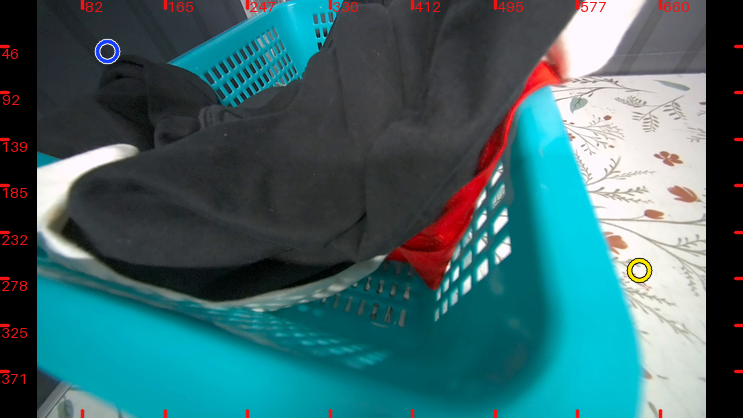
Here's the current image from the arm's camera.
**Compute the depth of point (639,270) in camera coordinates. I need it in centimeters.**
Looking through the camera, point (639,270) is about 14.4 cm away.

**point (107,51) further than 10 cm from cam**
Yes.

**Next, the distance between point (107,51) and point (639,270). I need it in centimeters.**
The distance separating point (107,51) and point (639,270) is roughly 43.7 cm.

